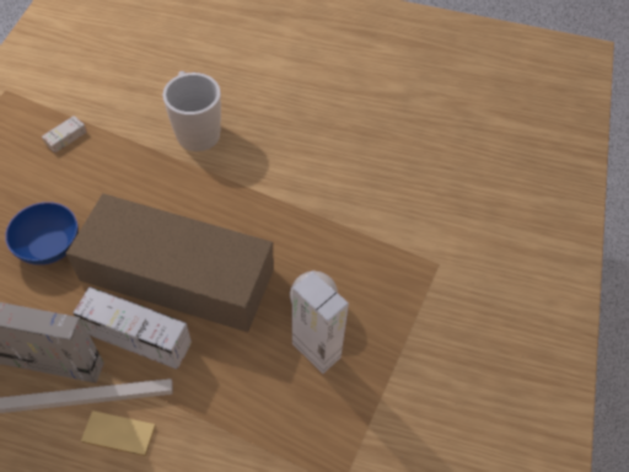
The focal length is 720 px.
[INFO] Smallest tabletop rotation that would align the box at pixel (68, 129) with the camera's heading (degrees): 41
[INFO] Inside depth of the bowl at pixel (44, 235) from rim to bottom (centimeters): 3.0
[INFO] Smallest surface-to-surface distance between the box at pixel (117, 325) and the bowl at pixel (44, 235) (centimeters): 7.5
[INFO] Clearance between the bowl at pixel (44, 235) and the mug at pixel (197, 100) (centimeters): 17.8
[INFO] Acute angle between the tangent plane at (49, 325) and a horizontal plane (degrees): 0
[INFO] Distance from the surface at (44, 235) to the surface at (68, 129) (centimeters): 16.9
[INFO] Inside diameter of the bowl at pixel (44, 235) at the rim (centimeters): 8.4
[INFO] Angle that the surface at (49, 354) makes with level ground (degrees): 90
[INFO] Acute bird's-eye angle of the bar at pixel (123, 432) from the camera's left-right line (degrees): 11
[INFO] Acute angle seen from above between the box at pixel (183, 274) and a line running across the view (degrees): 18
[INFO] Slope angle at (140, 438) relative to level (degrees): 0
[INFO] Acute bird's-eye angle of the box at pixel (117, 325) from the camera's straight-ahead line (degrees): 71
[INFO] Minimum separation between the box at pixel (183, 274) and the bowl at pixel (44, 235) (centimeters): 1.8
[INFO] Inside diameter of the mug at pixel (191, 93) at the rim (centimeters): 6.8
